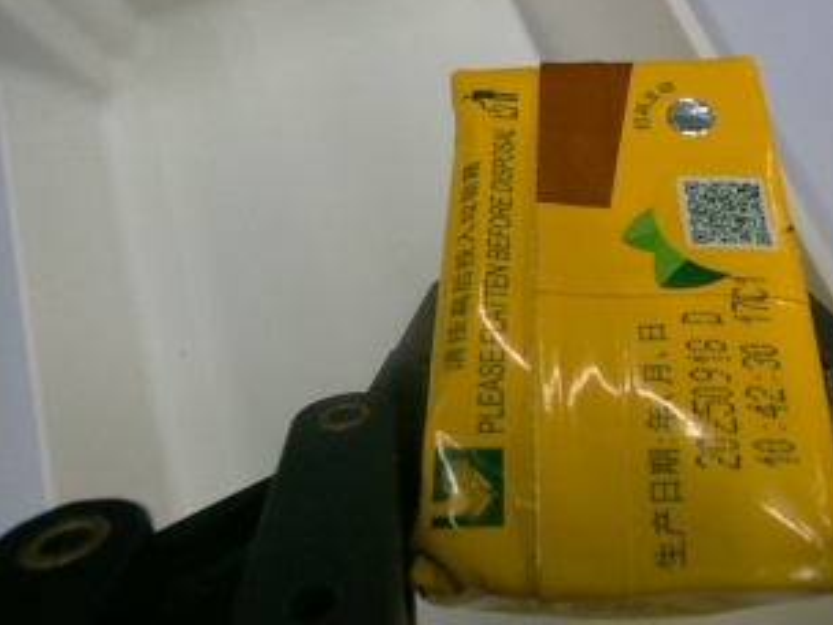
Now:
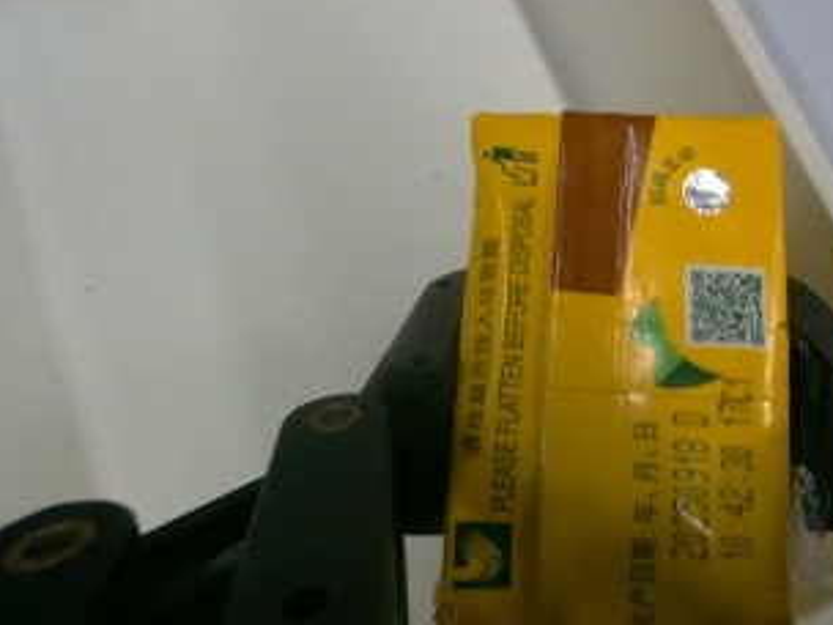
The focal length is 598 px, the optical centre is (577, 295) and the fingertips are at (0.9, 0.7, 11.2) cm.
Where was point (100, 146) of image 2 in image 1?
[197, 218]
